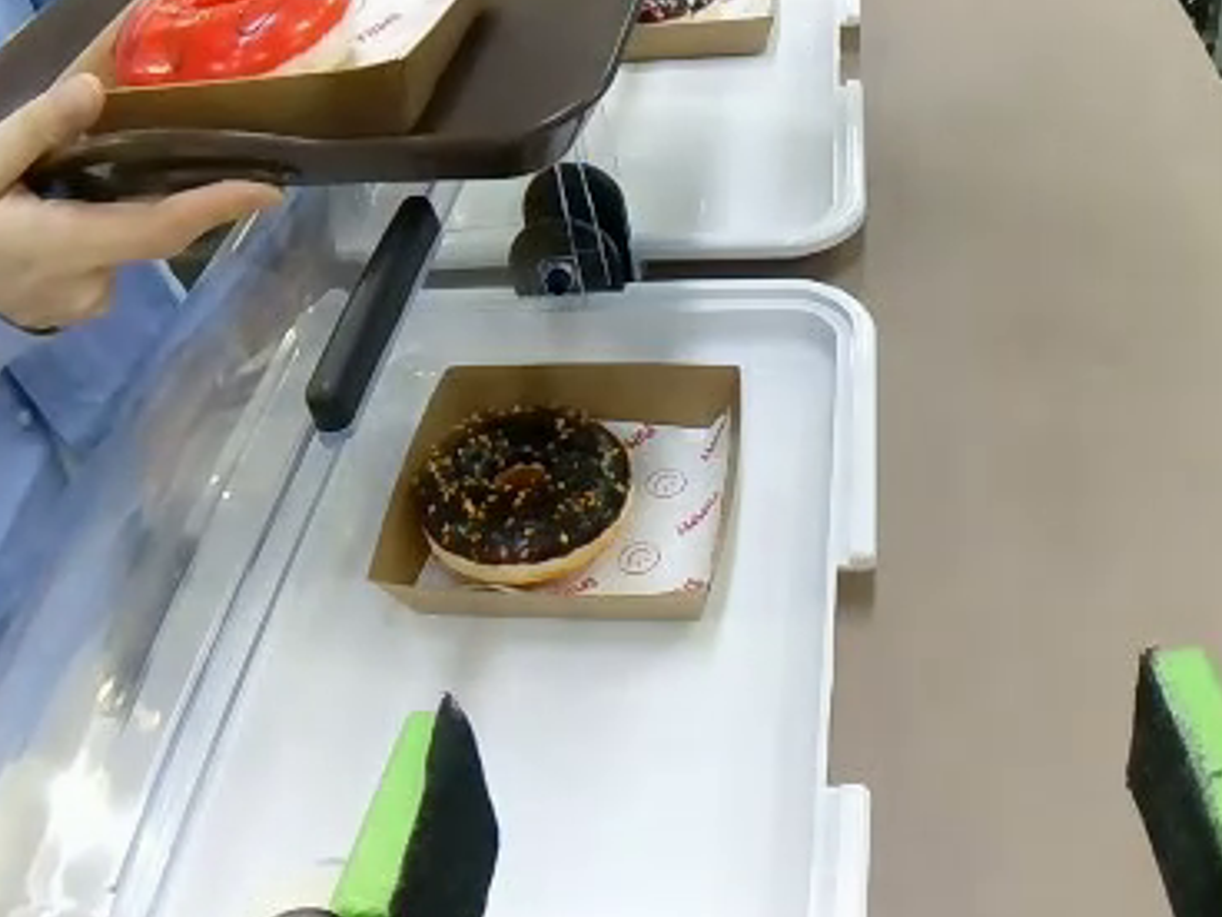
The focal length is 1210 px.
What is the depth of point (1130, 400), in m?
0.549
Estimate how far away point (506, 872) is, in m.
0.397
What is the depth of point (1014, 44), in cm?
83.1
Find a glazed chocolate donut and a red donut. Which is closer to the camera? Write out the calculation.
Glazed chocolate donut: pixel (526, 486), depth ≈ 50.3 cm
Red donut: pixel (230, 41), depth ≈ 41.1 cm
Compare the depths: 41.1 < 50.3
Closer: red donut
